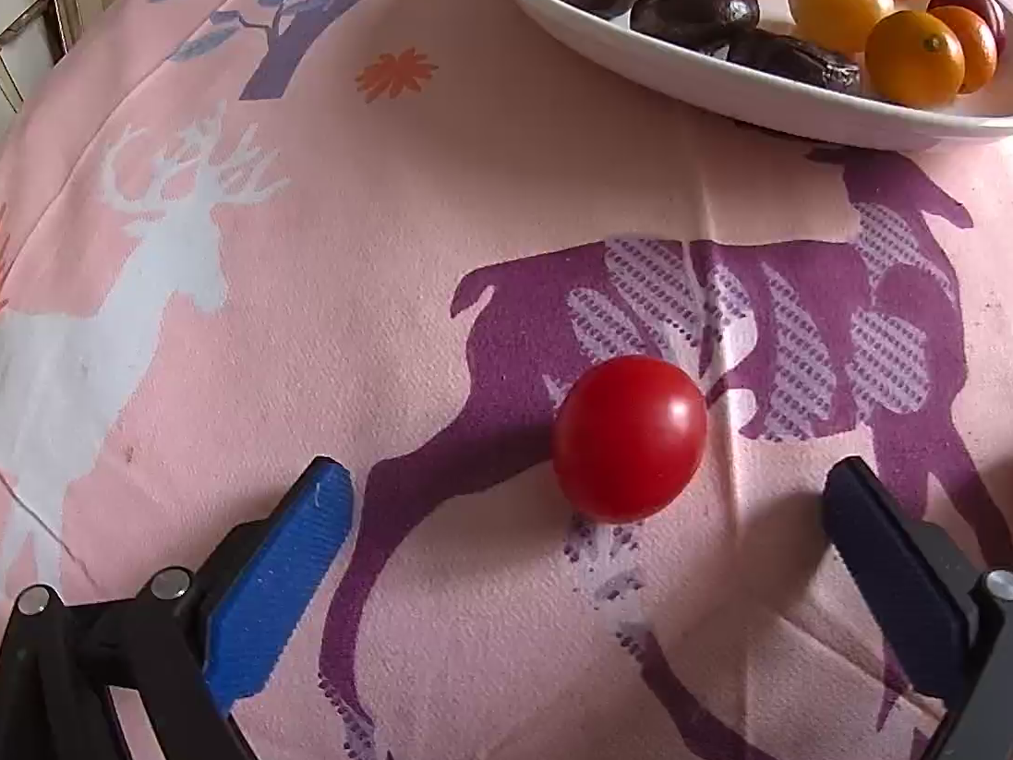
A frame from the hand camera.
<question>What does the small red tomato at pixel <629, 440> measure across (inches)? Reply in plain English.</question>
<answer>The width across the small red tomato at pixel <629, 440> works out to 1.1 inches.</answer>
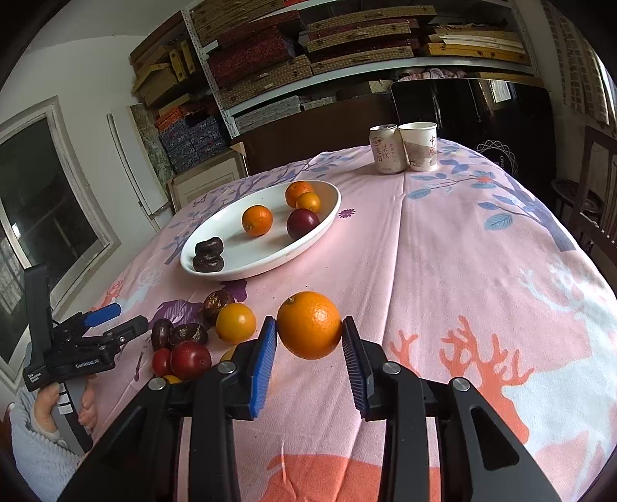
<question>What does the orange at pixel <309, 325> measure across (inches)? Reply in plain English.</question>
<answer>The width across the orange at pixel <309, 325> works out to 1.2 inches.</answer>
